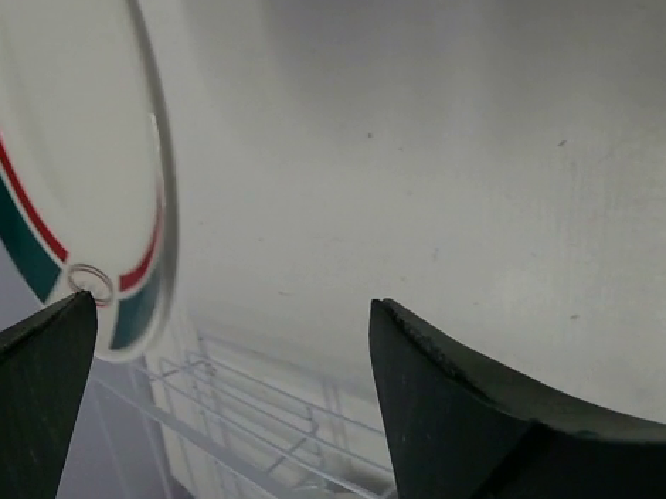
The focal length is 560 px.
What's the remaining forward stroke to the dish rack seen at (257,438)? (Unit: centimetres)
11.5 cm.

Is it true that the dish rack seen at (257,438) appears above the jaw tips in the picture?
No.

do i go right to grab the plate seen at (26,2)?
no

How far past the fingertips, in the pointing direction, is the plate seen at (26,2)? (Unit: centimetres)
11.9 cm or so.

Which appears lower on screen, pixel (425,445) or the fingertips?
Pixel (425,445) is lower in the image.

